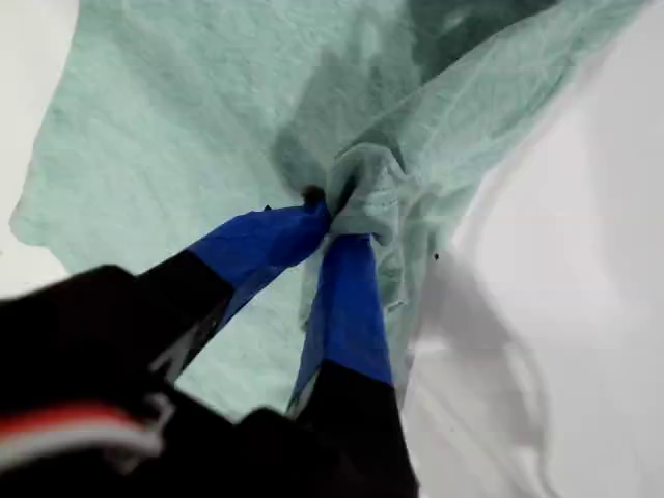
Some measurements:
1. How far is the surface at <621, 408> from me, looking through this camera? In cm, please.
23 centimeters.
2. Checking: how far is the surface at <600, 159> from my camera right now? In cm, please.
20 centimeters.
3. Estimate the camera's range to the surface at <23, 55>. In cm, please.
30 centimeters.
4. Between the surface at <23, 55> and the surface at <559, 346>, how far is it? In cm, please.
33 centimeters.
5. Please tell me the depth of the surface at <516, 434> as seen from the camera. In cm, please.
26 centimeters.
